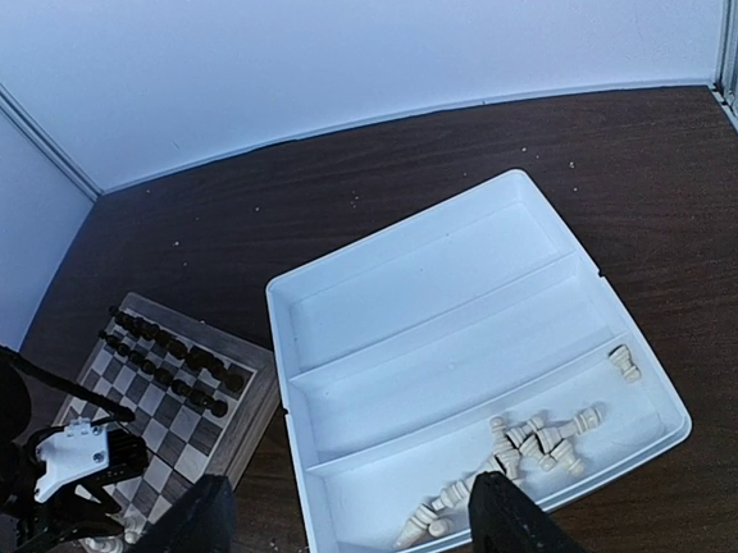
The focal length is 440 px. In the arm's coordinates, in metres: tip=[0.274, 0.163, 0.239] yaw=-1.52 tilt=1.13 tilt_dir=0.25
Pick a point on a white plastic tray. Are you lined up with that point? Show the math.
White plastic tray: pixel (470, 314)
Where the gripper would land if it went straight down: (477, 533)
Offset right in the image ≈ 0.020 m
Offset up in the image ≈ 0.170 m
Image right, in the arm's axes = (cos(yaw), sin(yaw)) = (cos(-1.52), sin(-1.52)) = (0.051, -0.999)
Image up, in the arm's axes = (-sin(yaw), cos(yaw)) = (0.999, 0.051)
Move = offset right × image right + offset up × image up = 0.020 × (0.051, -0.999) + 0.170 × (0.999, 0.051) = (0.171, -0.011) m
Target = tip + move = (0.274, 0.163) + (0.171, -0.011) = (0.445, 0.152) m
Length of the move = √(0.171² + (-0.011)²) = 0.171 m
Lined up (within 0.02 m)? 0.171 ≥ 0.02, so no
